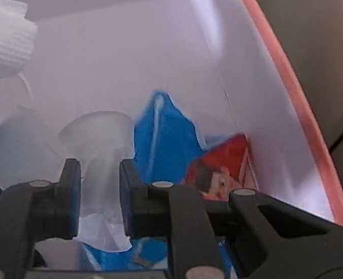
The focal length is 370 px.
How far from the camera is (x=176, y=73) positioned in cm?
33.6

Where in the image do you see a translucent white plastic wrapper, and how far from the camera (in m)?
(98, 140), 0.147 m

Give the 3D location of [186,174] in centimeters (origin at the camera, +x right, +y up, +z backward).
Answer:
(1.1, -2.5, -26.9)

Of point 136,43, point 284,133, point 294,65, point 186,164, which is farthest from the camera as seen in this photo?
point 294,65

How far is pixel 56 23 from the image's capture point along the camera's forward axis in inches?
14.23

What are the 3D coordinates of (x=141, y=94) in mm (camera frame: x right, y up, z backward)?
(-26, 39, -326)

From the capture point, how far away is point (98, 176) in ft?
0.460

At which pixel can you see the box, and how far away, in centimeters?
(267,29), 21.4 centimeters

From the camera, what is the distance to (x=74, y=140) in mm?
148

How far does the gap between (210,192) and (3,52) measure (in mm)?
171

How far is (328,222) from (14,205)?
72 mm

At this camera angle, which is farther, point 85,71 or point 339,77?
point 339,77

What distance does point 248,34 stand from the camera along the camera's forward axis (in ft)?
0.784

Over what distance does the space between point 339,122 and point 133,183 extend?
0.342 meters

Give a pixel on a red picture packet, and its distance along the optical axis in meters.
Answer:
(222, 171), 0.277 meters

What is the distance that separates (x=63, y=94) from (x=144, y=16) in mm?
115

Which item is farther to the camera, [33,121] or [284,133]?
[33,121]

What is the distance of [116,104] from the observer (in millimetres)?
322

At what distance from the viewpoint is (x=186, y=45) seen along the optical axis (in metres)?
0.349

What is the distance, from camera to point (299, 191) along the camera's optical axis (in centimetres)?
21.0
